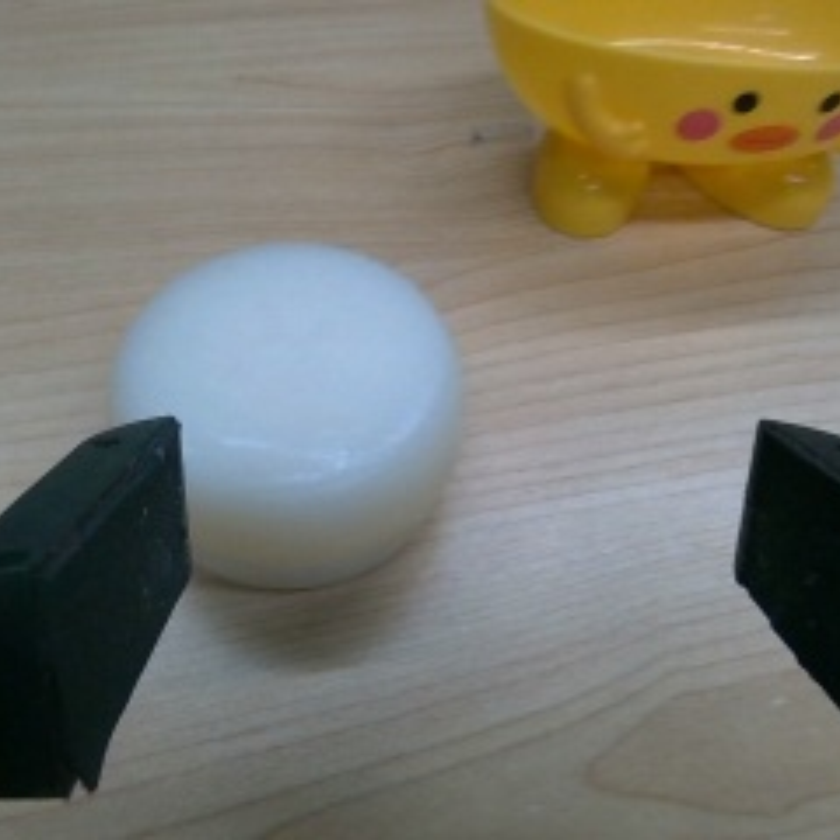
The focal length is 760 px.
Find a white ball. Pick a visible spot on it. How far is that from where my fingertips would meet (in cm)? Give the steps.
Where the fingertips would meet: pixel (457, 471), depth ≈ 11.4 cm
White ball: pixel (292, 355), depth ≈ 13.6 cm
Forward = object depth − fingertip depth = 13.6 − 11.4 = 2.2 cm
Right of the fingertips ≈ -2.7 cm
Down from the fingertips ≈ -1.9 cm
Straight-line distance = √(forward² + right² + down²) = √(2.2² + (-2.7)² + (-1.9)²) = 4.0 cm
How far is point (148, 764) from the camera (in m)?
0.13
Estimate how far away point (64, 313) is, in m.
0.19
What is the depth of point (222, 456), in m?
0.13
